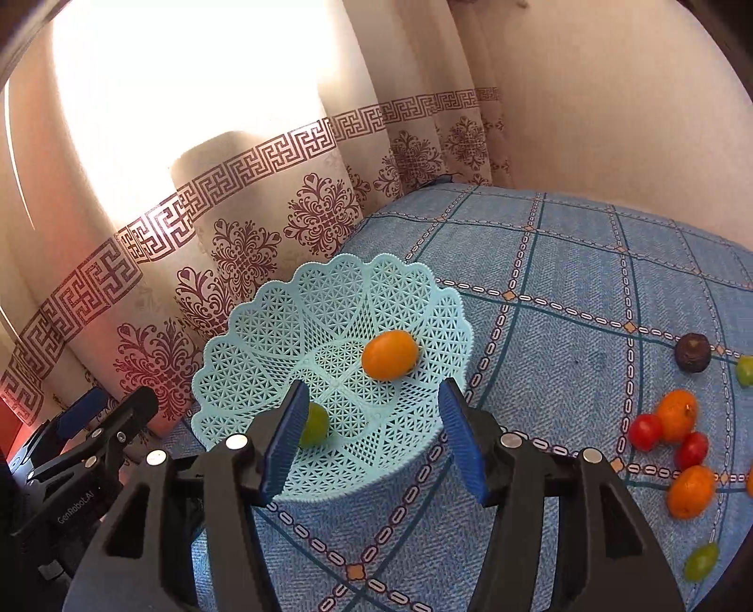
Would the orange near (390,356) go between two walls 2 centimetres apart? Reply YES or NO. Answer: NO
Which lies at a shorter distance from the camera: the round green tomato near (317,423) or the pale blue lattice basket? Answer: The round green tomato is nearer the lens.
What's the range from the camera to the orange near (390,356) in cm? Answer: It's about 21 centimetres away.
